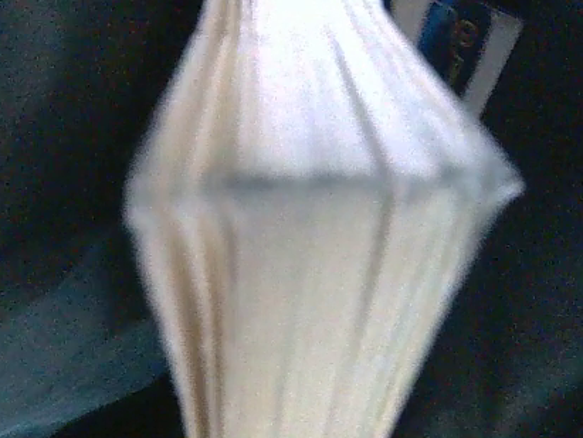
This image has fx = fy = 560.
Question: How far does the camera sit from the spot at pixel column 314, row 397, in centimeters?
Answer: ~4.8 cm

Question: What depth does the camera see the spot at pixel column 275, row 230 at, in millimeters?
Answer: ~45 mm

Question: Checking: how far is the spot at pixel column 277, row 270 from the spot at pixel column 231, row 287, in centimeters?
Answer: ~0.4 cm

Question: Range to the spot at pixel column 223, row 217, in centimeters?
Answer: ~4.5 cm

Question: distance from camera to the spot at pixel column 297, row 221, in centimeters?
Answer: ~4.6 cm

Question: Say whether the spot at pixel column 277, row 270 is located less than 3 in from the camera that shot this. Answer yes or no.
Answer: Yes

